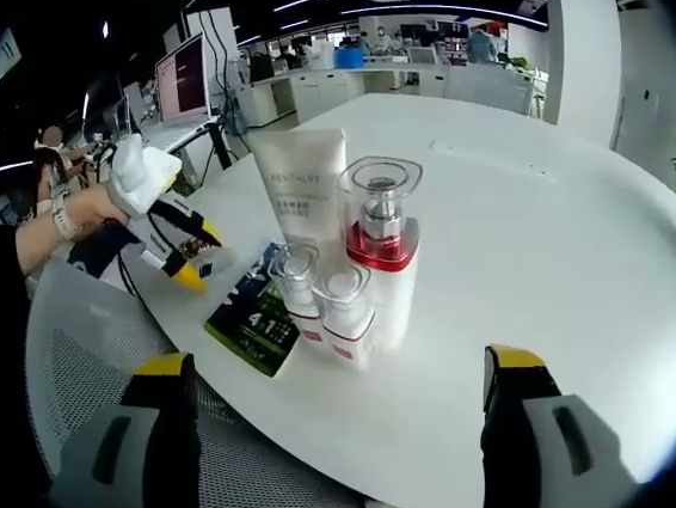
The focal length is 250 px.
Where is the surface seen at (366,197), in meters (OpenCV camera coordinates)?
(0.013, -0.026, 0.116)

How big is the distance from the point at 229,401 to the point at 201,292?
0.155m

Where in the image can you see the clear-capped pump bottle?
(380, 243)

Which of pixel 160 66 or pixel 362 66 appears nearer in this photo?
pixel 160 66

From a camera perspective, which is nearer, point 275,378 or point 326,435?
point 326,435

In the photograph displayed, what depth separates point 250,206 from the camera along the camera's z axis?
1.383 feet

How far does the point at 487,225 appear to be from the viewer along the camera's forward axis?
30.7cm

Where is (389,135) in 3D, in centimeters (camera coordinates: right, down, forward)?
(12.9, -29.1, 56.6)

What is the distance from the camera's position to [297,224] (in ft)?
0.499

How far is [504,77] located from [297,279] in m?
1.225

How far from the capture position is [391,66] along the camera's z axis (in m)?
2.055

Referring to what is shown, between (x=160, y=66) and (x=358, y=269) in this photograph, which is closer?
(x=358, y=269)

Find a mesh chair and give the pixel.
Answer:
(79, 365)

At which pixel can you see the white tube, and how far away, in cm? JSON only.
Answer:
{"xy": [305, 197], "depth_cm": 13.7}

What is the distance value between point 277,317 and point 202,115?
0.541 meters

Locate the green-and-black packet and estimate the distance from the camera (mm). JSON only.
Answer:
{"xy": [260, 316], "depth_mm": 258}

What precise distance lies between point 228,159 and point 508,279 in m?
0.821

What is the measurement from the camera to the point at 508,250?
10.64 inches

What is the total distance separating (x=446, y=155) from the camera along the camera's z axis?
459mm

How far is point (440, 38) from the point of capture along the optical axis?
9.275 feet

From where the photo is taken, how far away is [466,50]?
251.2cm
